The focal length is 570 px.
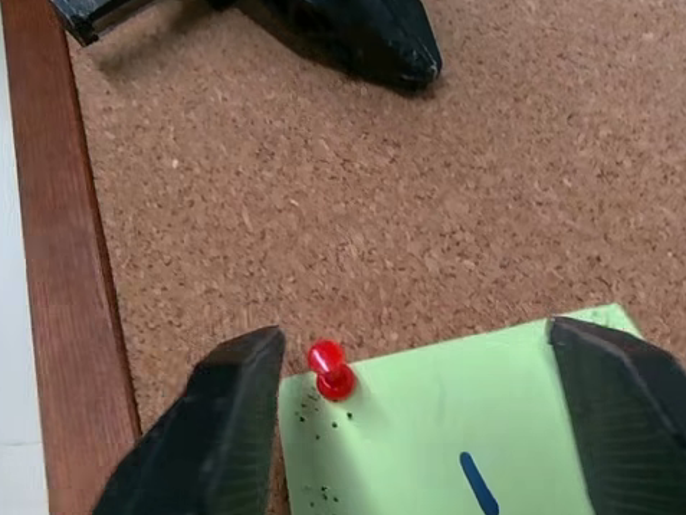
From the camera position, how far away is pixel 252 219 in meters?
0.137

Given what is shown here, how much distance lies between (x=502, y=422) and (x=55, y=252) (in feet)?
0.350

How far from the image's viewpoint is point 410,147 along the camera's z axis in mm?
147

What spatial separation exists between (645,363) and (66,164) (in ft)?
0.458

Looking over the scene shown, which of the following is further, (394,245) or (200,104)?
(200,104)

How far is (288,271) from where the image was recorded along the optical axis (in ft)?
0.422

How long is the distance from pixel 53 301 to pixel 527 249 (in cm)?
10.6

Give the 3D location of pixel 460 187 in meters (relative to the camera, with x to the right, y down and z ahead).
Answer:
(0.029, -0.017, 0.138)

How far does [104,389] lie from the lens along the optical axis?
115 mm

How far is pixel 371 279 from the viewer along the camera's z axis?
0.126 metres

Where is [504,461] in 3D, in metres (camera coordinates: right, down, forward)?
(0.030, 0.038, 0.103)

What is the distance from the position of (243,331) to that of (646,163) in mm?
106

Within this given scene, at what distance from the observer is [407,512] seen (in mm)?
99

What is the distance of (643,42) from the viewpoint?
163 mm

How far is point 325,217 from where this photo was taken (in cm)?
13.6

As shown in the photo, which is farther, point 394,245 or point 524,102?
point 524,102

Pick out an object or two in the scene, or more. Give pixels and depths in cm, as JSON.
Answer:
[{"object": "small light-green square paper note", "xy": [465, 491], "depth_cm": 10.1}]

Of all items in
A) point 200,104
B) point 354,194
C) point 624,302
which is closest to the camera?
point 624,302
